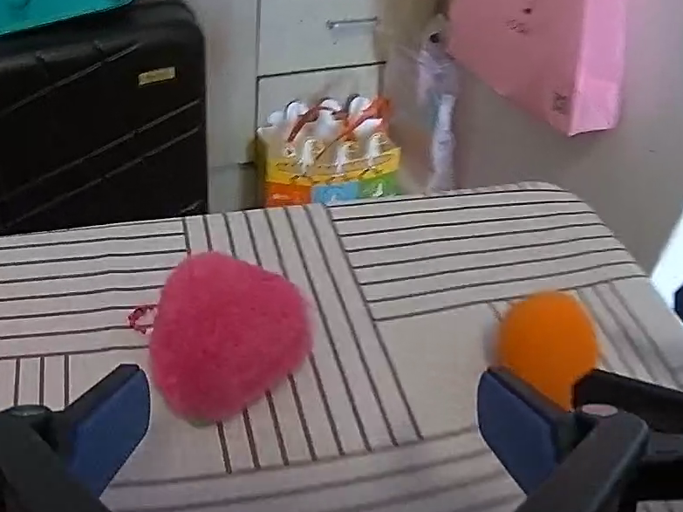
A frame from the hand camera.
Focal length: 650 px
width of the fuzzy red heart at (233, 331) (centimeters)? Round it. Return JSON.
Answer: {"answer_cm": 5}
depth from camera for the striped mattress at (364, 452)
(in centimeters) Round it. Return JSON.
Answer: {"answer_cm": 23}
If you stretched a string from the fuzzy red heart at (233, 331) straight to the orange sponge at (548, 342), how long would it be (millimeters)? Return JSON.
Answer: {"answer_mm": 117}
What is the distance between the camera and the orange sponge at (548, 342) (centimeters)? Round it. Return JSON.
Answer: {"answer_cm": 23}
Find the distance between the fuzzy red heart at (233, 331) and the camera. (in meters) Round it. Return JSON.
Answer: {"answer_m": 0.22}
